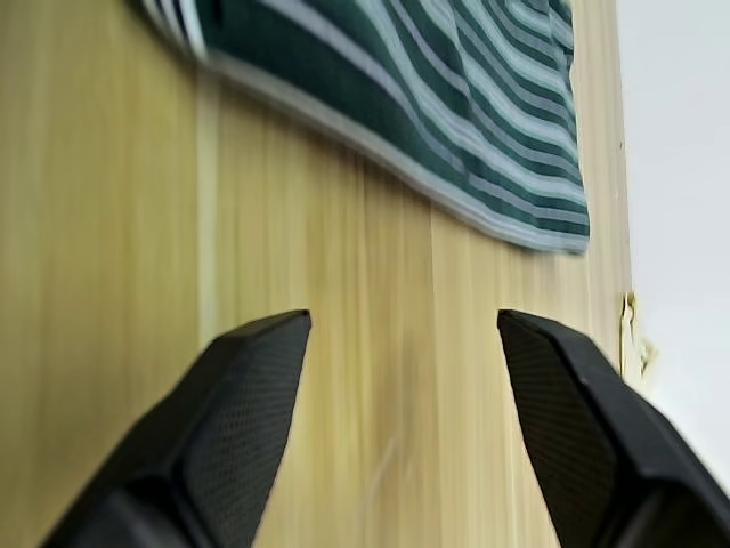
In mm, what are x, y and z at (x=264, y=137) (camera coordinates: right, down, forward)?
(-33, -49, 108)

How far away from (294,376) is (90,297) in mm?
51

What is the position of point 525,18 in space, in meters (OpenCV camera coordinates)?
(0.113, -0.198, 0.249)

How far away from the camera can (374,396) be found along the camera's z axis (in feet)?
0.474

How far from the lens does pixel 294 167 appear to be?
117 mm

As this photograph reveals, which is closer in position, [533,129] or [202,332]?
[202,332]

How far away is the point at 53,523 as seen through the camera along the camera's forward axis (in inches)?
2.96

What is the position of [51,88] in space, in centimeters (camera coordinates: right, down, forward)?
(-7.3, -4.7, 7.8)

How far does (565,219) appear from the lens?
0.870 feet

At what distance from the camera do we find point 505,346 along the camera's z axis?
9.6 centimetres

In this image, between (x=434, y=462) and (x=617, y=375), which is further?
(x=434, y=462)

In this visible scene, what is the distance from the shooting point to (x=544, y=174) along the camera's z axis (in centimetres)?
25.3

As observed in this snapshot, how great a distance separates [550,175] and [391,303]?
0.608ft

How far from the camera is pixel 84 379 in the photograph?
0.262 feet

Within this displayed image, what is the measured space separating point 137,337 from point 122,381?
1.1 centimetres

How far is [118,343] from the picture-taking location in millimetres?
84

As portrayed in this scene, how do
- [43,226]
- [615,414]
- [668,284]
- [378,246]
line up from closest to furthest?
1. [615,414]
2. [43,226]
3. [378,246]
4. [668,284]

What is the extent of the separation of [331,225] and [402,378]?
2.99 inches

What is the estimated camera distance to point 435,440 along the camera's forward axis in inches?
6.84

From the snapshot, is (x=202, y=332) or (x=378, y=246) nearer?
(x=202, y=332)

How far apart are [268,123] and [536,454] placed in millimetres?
117

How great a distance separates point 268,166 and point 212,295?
0.044m

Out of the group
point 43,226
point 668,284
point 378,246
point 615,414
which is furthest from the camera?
point 668,284
